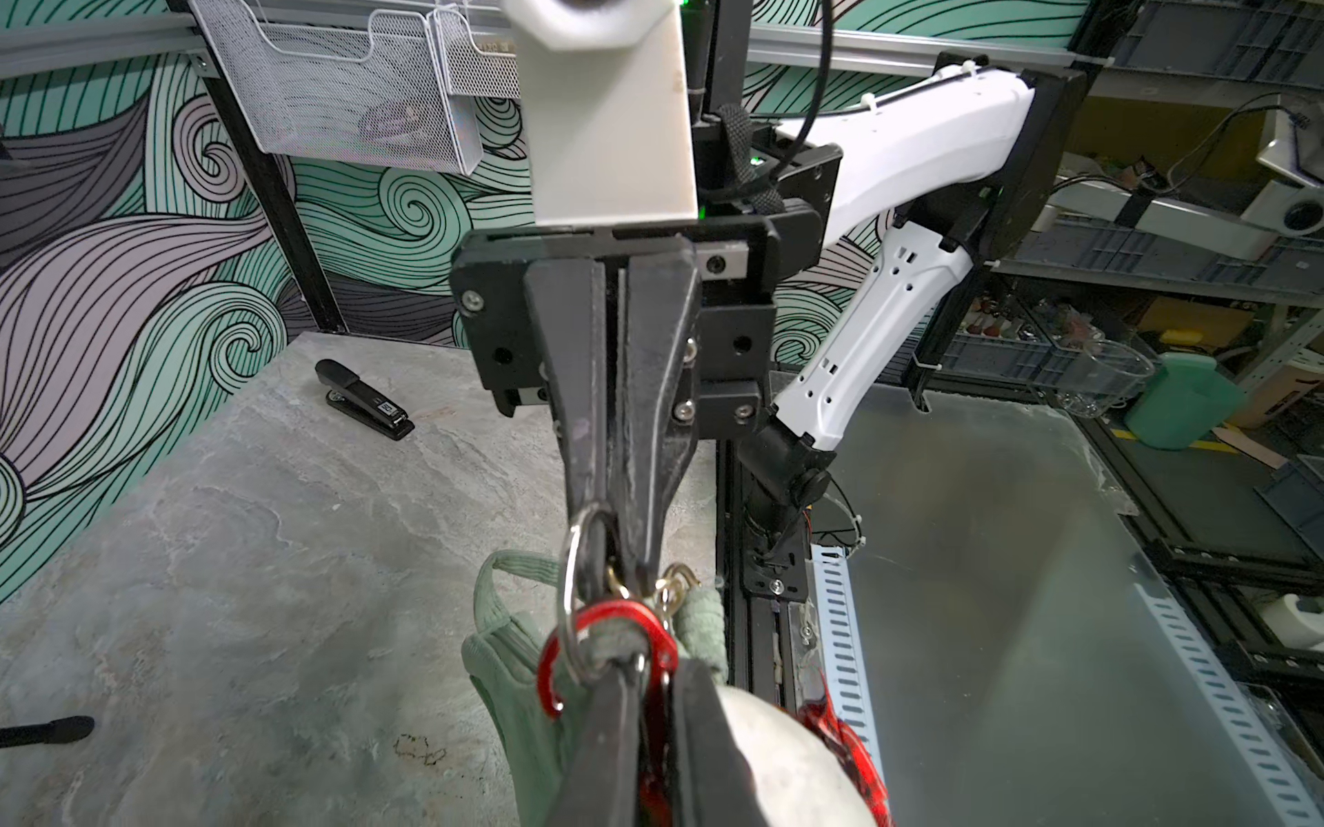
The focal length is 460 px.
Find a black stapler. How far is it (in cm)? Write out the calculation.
Location: (366, 401)
Opposite edges: (314, 368), (405, 436)
Size in pixels = sqrt((405 - 314)^2 + (436 - 368)^2) = 114 px
Actual size ≈ 16.1 cm
Distance = focal length * actual size / size in pixels = 460 * 16.1 / 114 = 65.0 cm
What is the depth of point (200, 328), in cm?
63.4
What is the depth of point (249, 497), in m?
0.555
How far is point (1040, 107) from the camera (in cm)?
31.6
